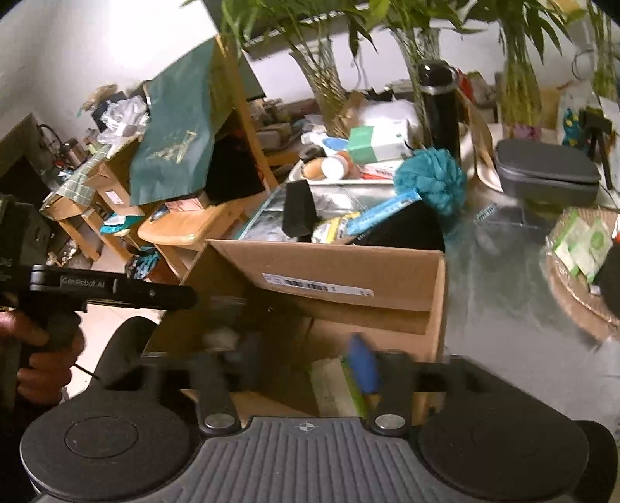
Query: Locate a wooden chair and estimate the distance from the camera (millimeters).
Result: [186, 221], 825 mm
Query: Compute the norm of the vector from the point at [334, 117] to the point at [293, 305]. A rough figure will do.
Result: 525 mm
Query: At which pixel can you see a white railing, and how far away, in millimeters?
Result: No white railing in view
